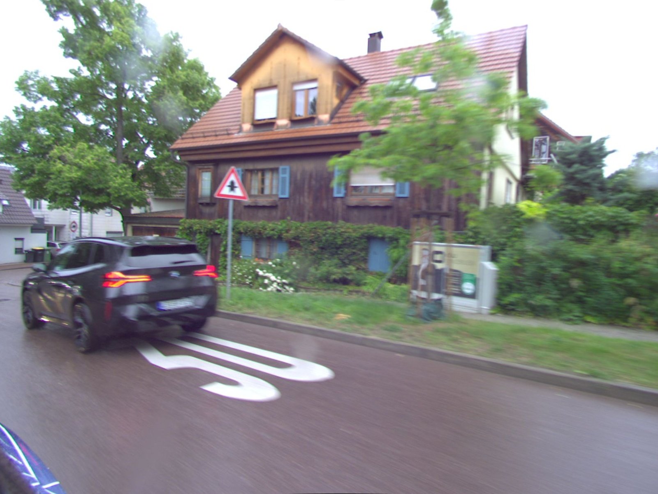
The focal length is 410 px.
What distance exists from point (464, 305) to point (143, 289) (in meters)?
6.91

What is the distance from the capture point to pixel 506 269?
9499 mm

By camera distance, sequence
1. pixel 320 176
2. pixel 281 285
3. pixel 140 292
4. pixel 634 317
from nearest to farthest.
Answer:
1. pixel 140 292
2. pixel 634 317
3. pixel 281 285
4. pixel 320 176

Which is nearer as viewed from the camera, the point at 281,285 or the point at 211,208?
the point at 281,285

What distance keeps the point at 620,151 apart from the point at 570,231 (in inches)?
143

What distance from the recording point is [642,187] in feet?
49.7

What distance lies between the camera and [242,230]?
631 inches

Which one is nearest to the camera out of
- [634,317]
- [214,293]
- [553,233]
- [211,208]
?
[214,293]

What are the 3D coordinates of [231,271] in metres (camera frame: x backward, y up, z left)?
(-6.20, -0.35, 1.45)

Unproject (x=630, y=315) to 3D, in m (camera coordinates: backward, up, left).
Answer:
(-7.88, -1.31, -5.92)

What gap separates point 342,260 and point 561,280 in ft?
22.8

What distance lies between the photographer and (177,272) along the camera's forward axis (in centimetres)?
543

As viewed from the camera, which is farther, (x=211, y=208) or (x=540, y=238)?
(x=211, y=208)

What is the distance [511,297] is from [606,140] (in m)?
6.16

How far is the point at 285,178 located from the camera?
15.3 metres

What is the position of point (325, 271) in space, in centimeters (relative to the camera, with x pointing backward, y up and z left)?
(-1290, -76, 9)

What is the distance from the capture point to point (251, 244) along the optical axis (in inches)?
635

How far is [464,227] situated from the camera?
1197 centimetres

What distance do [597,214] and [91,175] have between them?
19502 millimetres

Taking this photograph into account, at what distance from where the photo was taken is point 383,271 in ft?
43.7

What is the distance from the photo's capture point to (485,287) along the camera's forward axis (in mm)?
9134

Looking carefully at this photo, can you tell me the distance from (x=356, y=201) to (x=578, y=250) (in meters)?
6.93

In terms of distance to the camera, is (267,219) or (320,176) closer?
(320,176)
